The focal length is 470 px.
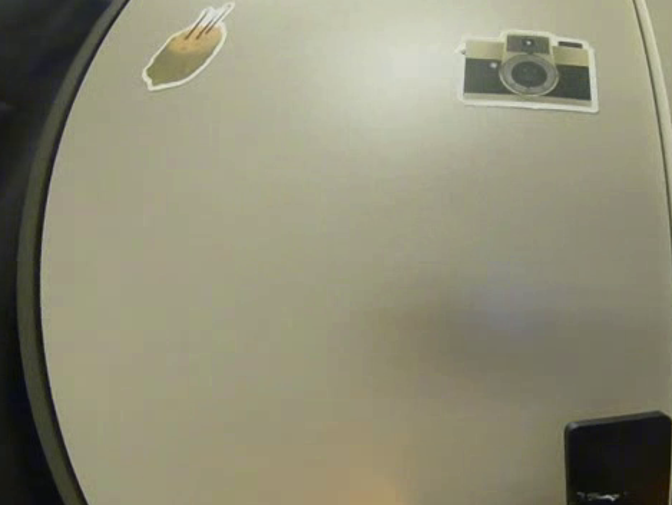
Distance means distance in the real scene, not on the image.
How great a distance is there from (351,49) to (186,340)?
0.127 meters

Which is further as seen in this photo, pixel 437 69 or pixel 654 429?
pixel 437 69

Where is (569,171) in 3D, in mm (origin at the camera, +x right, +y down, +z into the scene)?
(70, -31, 128)

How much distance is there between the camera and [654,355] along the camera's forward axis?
0.111 metres

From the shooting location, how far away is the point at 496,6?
14.7 centimetres

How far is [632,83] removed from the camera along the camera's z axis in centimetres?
12.8

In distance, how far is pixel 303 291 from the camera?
0.144 meters

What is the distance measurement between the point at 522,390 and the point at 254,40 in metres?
0.180

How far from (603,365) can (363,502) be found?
0.306 ft

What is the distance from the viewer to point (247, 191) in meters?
0.156

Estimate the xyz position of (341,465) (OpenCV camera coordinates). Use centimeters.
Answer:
(-0.3, 7.4, 13.2)

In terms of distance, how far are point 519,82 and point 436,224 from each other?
0.208ft

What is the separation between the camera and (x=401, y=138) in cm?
14.4

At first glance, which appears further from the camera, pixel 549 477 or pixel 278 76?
pixel 278 76

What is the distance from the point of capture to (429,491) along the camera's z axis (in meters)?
0.123

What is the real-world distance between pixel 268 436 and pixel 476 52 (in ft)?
0.530

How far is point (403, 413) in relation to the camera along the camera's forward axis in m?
0.129

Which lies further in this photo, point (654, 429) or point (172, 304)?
point (172, 304)

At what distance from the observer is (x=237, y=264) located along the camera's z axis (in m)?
0.152

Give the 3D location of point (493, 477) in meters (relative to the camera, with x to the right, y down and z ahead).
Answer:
(0.044, 0.078, 0.118)

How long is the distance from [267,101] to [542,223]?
0.109 metres
